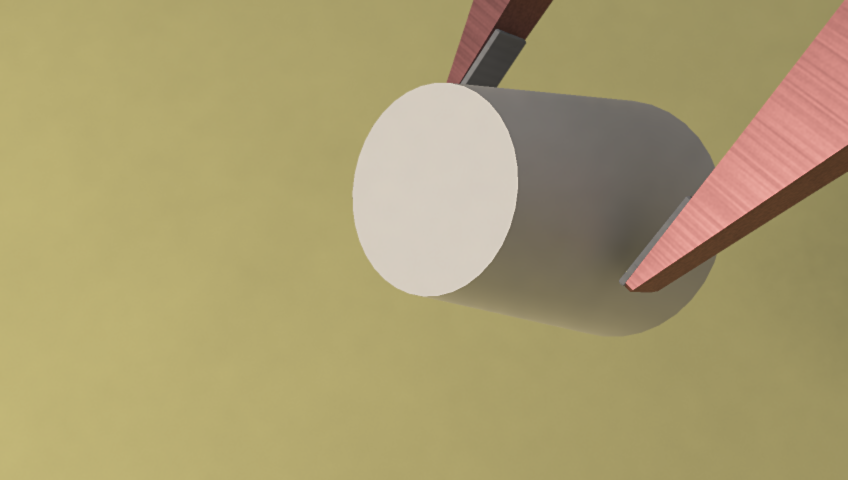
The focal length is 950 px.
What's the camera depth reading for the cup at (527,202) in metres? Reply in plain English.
The depth is 0.198 m.

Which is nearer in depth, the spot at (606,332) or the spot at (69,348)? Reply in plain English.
The spot at (606,332) is the nearer one.

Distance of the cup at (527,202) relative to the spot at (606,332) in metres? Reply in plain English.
Around 0.076 m, point to point.

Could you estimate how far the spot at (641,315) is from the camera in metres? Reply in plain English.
The depth is 0.250 m.

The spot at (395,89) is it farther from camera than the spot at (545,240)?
yes

